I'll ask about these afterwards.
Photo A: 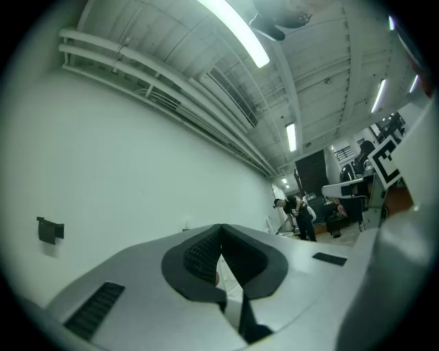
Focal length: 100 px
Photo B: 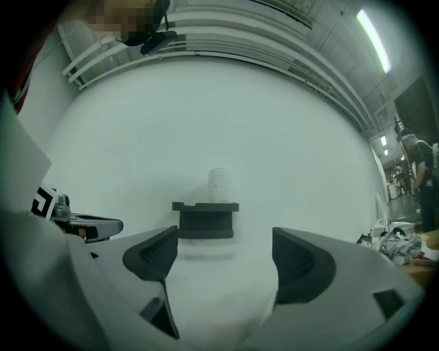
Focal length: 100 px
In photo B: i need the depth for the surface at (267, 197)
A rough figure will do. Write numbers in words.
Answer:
Thirty-eight centimetres
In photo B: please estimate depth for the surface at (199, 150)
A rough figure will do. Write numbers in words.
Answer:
Forty centimetres
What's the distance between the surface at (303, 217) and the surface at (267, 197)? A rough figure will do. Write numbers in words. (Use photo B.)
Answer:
Twenty-two centimetres
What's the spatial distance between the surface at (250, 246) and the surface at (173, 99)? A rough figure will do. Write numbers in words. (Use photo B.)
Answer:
Eighty centimetres
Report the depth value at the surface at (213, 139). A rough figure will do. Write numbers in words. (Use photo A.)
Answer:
One hundred eighty-six centimetres
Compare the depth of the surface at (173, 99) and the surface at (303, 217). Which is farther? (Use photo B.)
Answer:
The surface at (173, 99)
